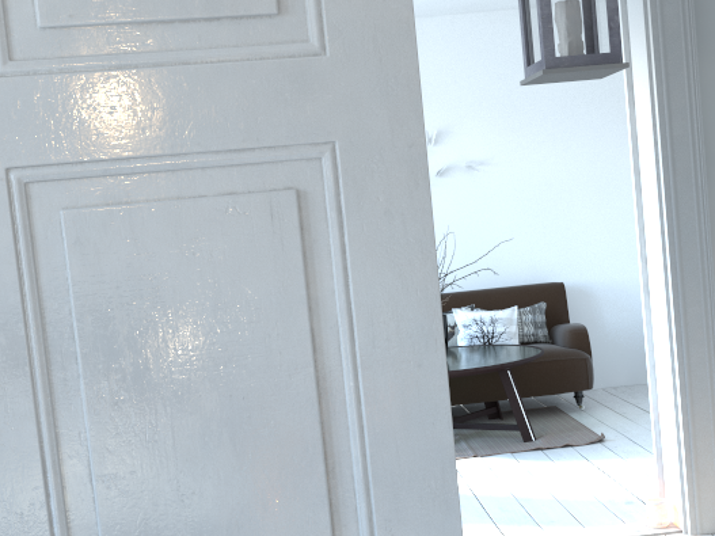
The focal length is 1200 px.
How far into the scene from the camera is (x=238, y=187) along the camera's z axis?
1.58 metres

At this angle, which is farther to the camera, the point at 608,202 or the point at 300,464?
the point at 608,202

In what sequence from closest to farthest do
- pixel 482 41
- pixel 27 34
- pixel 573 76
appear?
pixel 27 34 → pixel 573 76 → pixel 482 41

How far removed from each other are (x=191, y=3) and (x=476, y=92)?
7.32m

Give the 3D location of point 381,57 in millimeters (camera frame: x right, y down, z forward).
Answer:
(33, -278, 1612)

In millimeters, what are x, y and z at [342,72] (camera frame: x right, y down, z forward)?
(-19, -257, 1600)

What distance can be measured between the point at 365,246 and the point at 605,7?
172 centimetres

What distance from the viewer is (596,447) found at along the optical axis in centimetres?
675

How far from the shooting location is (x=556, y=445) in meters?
6.87

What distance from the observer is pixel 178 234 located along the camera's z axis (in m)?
1.56

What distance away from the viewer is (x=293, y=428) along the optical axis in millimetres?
1592

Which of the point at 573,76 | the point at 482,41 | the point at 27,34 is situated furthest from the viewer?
the point at 482,41

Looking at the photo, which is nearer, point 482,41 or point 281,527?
point 281,527

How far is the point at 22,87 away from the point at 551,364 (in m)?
6.61

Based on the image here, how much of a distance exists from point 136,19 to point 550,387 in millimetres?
6568

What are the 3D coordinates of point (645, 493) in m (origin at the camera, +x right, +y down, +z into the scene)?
(1.35, 1.06, 5.57)

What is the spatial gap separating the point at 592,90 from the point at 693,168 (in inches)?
163

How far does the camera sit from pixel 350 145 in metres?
1.60

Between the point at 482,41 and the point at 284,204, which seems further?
the point at 482,41

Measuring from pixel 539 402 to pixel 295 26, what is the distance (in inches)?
284

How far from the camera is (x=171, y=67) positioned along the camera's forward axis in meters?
1.55

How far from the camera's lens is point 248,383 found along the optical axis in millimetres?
1579

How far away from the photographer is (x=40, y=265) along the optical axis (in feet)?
5.02
